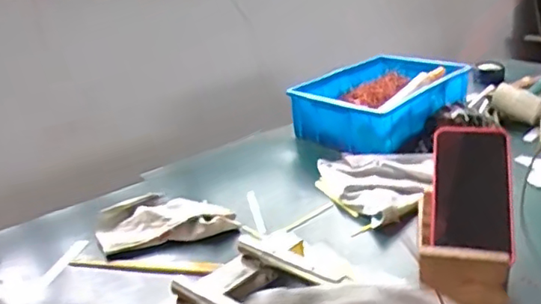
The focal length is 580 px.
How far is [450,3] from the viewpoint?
1885 mm

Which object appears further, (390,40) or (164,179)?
(390,40)

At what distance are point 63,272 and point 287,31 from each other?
47.01 inches

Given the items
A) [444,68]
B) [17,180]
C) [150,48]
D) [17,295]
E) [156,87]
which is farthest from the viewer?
[156,87]

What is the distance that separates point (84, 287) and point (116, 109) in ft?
3.194

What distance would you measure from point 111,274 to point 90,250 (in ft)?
0.251

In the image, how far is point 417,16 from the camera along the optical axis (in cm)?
186.4

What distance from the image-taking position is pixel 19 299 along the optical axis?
0.642 metres

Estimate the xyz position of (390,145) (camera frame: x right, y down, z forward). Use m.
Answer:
(0.183, -0.010, 0.879)

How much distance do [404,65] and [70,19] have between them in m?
0.682

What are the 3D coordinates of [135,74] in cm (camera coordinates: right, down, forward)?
(-35.8, -20.6, 152.8)

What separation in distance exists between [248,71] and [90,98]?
1.630 feet

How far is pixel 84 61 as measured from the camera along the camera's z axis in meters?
1.358

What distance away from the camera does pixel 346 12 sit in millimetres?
1758

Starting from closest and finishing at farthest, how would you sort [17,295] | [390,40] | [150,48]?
[17,295]
[150,48]
[390,40]

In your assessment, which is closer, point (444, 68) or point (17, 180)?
point (444, 68)

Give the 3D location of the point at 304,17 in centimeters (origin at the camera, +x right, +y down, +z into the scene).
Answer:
(9.9, -39.7, 170.1)

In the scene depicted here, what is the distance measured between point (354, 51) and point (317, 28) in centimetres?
18.4

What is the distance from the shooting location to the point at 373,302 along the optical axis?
0.577 feet

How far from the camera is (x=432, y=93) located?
94.8 cm

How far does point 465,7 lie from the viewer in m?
1.898

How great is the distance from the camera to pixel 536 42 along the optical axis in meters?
1.844

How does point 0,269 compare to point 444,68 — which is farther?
point 444,68
